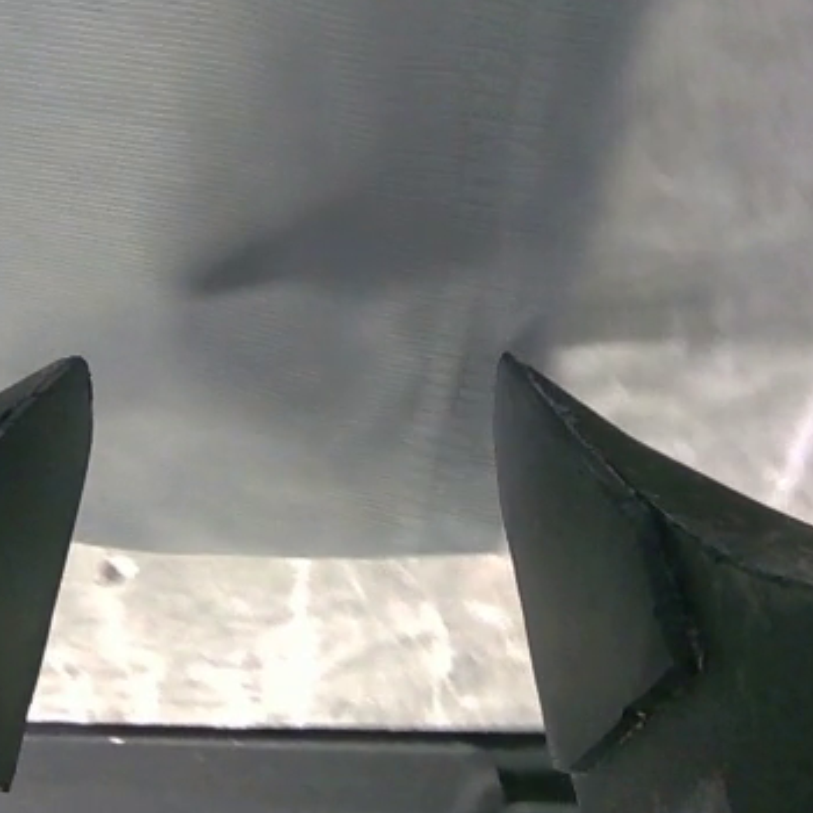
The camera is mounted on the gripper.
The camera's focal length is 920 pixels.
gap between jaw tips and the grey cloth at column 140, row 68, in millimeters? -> roughly 56mm
